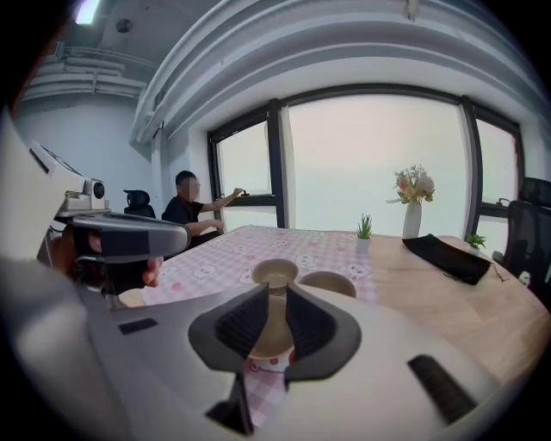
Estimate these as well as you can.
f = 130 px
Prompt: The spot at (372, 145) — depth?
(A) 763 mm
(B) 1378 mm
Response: (A) 763 mm

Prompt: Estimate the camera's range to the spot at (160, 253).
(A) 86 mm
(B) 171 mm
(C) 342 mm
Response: (A) 86 mm

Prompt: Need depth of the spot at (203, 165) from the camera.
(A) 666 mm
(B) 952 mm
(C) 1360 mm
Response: (C) 1360 mm

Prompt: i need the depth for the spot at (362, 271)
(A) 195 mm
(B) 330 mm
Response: (B) 330 mm

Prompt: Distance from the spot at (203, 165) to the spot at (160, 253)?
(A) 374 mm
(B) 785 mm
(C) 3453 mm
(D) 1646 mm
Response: (D) 1646 mm

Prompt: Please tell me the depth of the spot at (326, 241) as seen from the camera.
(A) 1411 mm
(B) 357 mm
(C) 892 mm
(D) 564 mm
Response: (D) 564 mm

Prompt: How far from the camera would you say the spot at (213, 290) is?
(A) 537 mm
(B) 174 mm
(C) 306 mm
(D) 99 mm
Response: (C) 306 mm

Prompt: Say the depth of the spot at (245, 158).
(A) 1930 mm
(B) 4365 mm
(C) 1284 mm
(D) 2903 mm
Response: (C) 1284 mm

